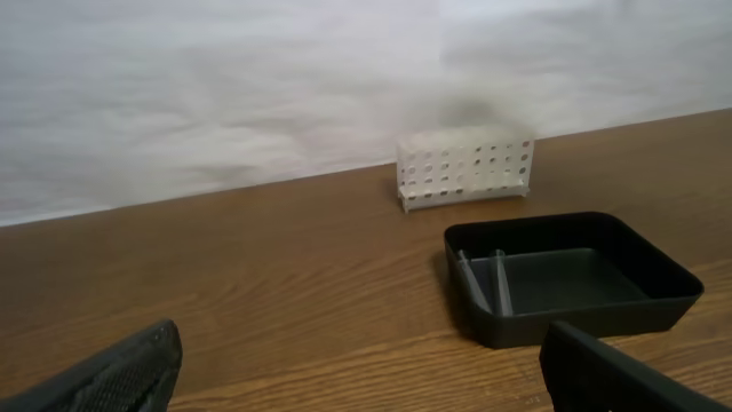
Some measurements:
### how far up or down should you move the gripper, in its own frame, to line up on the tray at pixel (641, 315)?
Down by 13 cm

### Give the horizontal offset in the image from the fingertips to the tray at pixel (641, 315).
Right by 22 cm

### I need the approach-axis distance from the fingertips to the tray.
16 cm

